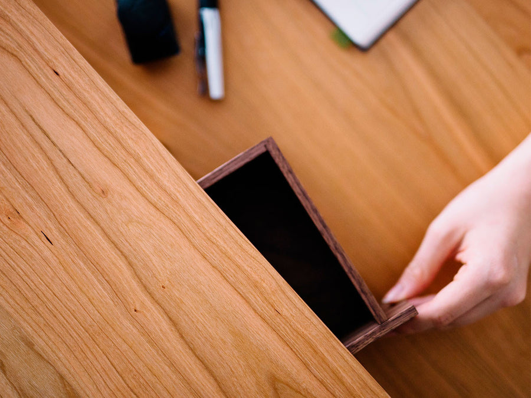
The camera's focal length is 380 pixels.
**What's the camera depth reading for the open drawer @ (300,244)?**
25.0 cm

